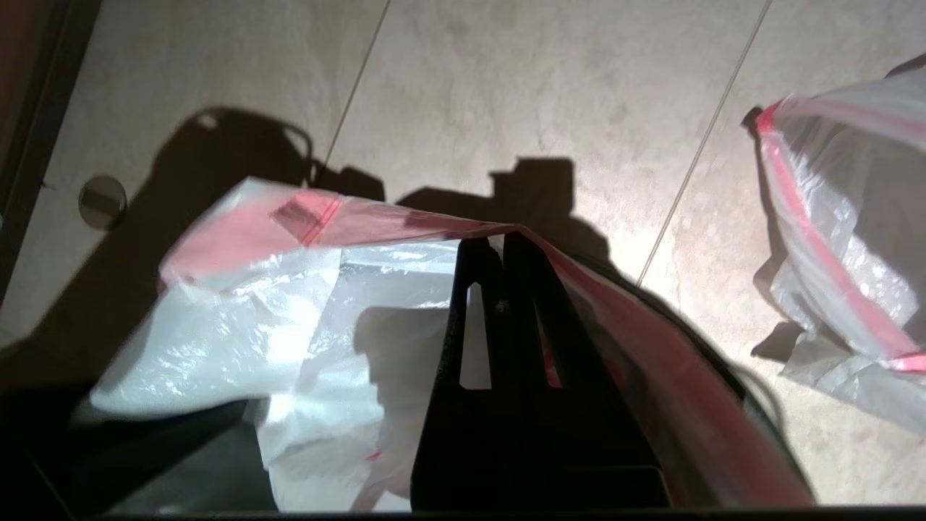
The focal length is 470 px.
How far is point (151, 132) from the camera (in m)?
0.48
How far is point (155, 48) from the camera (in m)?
0.48
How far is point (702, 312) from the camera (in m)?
0.38
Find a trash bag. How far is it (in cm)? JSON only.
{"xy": [843, 138], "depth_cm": 33.3}
